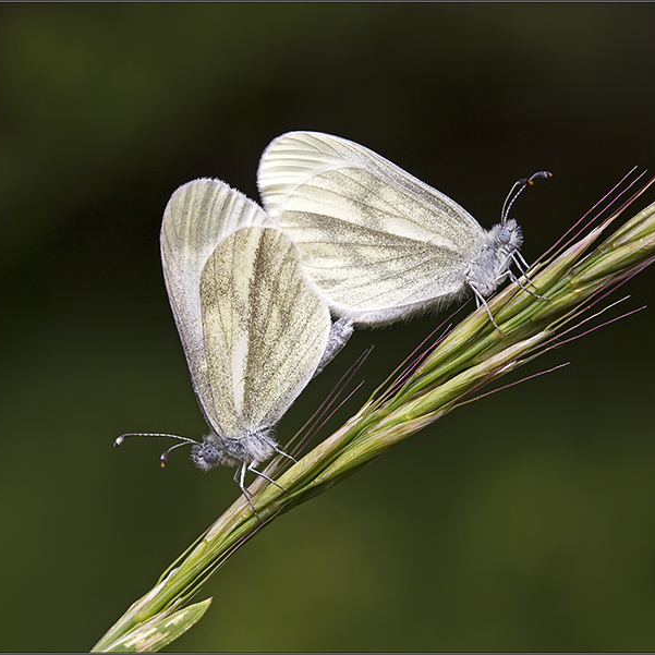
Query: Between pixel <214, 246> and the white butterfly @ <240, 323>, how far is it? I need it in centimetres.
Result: 0.7 cm
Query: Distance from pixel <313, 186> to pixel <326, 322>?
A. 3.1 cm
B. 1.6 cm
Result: B.
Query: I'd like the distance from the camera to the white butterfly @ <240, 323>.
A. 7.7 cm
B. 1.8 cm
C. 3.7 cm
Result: A.
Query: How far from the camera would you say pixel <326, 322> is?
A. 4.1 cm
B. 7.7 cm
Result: B.
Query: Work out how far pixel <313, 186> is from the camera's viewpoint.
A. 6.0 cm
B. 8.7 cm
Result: B.
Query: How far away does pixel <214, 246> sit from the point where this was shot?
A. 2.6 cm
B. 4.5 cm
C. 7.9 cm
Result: C.
